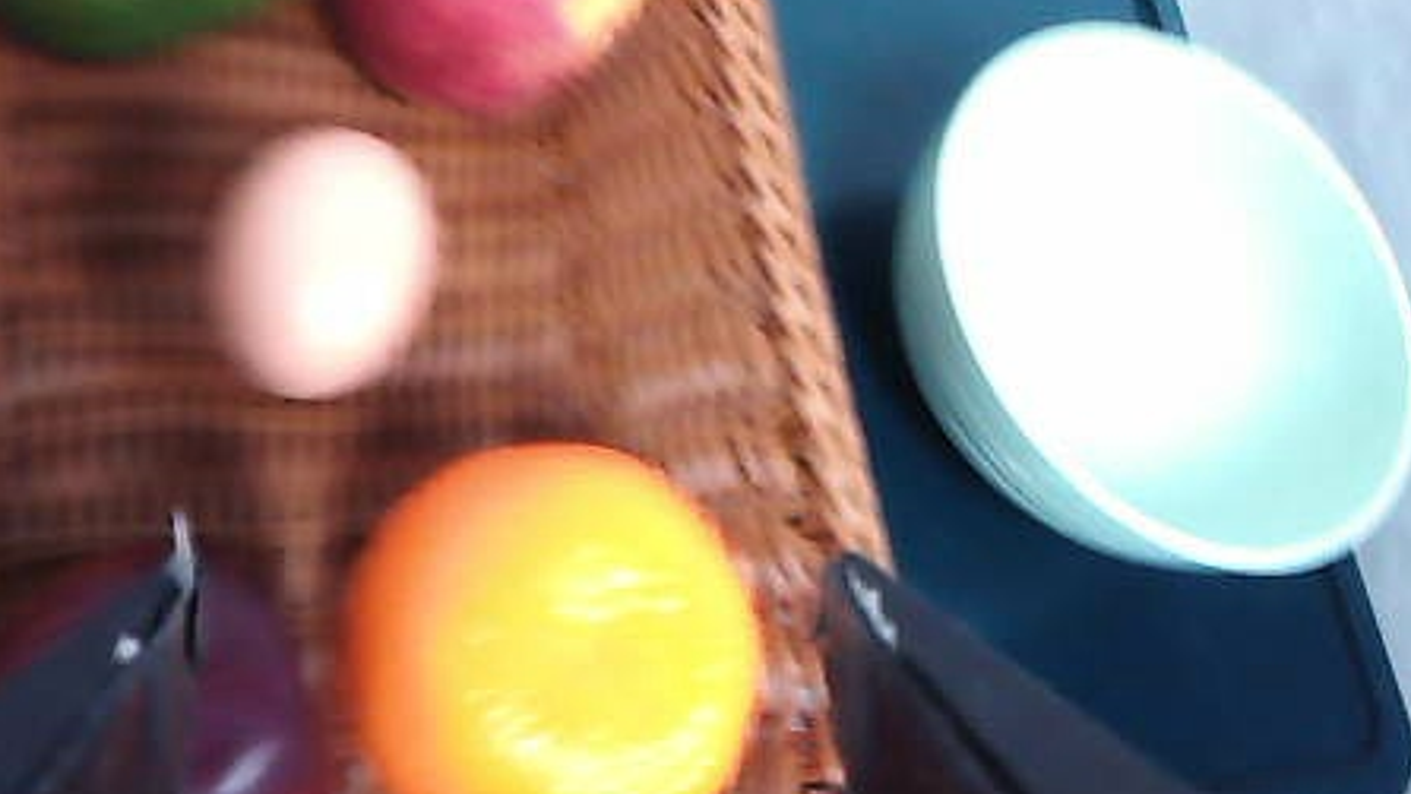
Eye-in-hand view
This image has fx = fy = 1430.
* **the egg at <321, 245> span across:** 4.7 centimeters
* **farther from lens, the orange at <555, 640> or the egg at <321, 245>:** the egg
